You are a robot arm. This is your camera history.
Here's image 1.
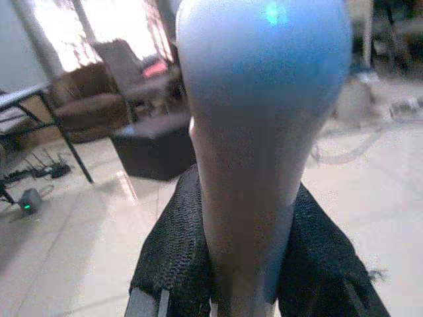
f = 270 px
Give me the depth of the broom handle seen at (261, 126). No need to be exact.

6 centimetres

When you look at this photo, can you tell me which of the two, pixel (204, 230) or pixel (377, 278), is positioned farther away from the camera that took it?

pixel (377, 278)

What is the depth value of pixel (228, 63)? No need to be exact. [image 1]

5 centimetres

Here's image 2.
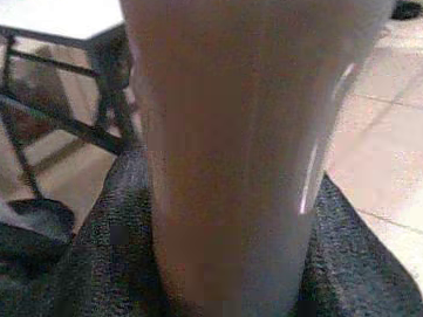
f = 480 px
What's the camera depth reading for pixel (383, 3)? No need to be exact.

7 centimetres

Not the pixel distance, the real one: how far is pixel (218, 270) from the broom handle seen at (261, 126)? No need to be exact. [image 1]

3 centimetres

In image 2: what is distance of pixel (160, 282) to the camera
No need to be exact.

6 centimetres

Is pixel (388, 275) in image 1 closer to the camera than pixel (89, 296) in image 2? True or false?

false

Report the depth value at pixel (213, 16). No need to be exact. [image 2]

6 centimetres

